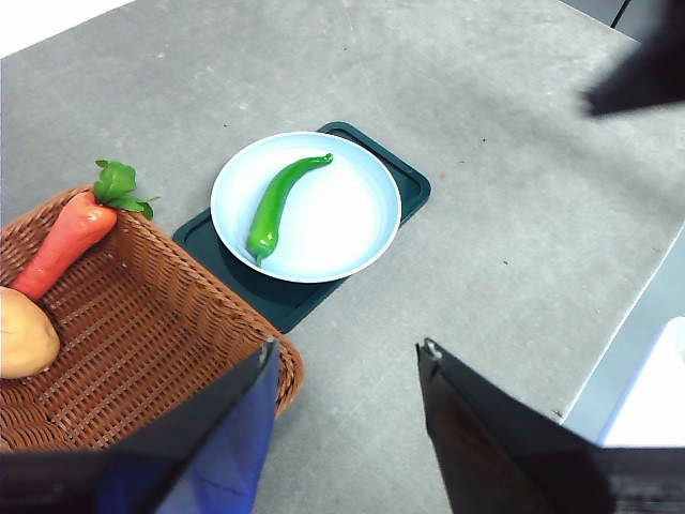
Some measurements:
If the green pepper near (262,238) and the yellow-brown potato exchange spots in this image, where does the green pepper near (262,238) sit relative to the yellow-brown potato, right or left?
left
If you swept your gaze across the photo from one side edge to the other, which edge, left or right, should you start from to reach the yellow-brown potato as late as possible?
right
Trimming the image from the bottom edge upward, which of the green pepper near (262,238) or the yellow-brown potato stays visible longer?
the green pepper
